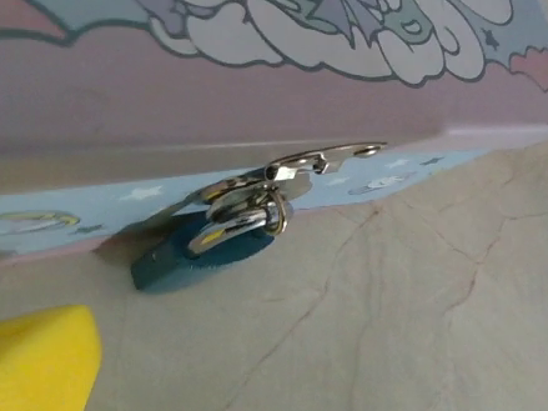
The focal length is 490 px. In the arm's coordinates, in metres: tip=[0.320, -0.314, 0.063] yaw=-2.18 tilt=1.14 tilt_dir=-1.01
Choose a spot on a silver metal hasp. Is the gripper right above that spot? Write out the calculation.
Silver metal hasp: at (315, 159)
Spot straight below the gripper: (229, 357)
Gap right in the picture ≈ -0.021 m (measured in the arm's xy plane; from this camera angle, the point appears right of the landing spot)
Gap up in the picture ≈ 0.022 m
Picture right, in the arm's axes = (cos(yaw), sin(yaw)) = (cos(-2.18), sin(-2.18)) = (-0.572, -0.820)
Picture up, in the arm's axes = (-sin(yaw), cos(yaw)) = (0.820, -0.572)
Move = gap right * picture right + gap up * picture up = -0.021 * (-0.572, -0.820) + 0.022 * (0.820, -0.572) = (0.030, 0.005) m
Target = tip + move = (0.320, -0.314) + (0.030, 0.005) = (0.350, -0.309) m
Distance to move = sqrt(0.030^2 + 0.005^2) = 0.030 m
Lined up (within 0.02 m)? 0.030 >= 0.02, so no
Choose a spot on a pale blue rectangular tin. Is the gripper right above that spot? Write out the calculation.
Pale blue rectangular tin: at (320, 83)
Spot straight below the gripper: (229, 357)
Gap right in the picture ≈ -0.027 m (measured in the arm's xy plane; from this camera angle, the point appears right of the landing spot)
Gap up in the picture ≈ 0.029 m
Picture right, in the arm's axes = (cos(yaw), sin(yaw)) = (cos(-2.18), sin(-2.18)) = (-0.572, -0.820)
Picture up, in the arm's axes = (-sin(yaw), cos(yaw)) = (0.820, -0.572)
Move = gap right * picture right + gap up * picture up = -0.027 * (-0.572, -0.820) + 0.029 * (0.820, -0.572) = (0.039, 0.006) m
Target = tip + move = (0.320, -0.314) + (0.039, 0.006) = (0.359, -0.308) m
Distance to move = sqrt(0.039^2 + 0.006^2) = 0.039 m
Lined up (within 0.02 m)? 0.039 >= 0.02, so no
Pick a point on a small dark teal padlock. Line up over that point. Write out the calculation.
Small dark teal padlock: at (182, 260)
Spot straight below the gripper: (229, 357)
Gap right in the picture ≈ -0.024 m
Gap up in the picture ≈ 0.015 m
Picture right, in the arm's axes = (cos(yaw), sin(yaw)) = (cos(-2.18), sin(-2.18)) = (-0.572, -0.820)
Picture up, in the arm's axes = (-sin(yaw), cos(yaw)) = (0.820, -0.572)
Move = gap right * picture right + gap up * picture up = -0.024 * (-0.572, -0.820) + 0.015 * (0.820, -0.572) = (0.026, 0.011) m
Target = tip + move = (0.320, -0.314) + (0.026, 0.011) = (0.346, -0.303) m
Distance to move = sqrt(0.026^2 + 0.011^2) = 0.028 m
Lined up already (within 0.02 m)? 0.028 >= 0.02, so no
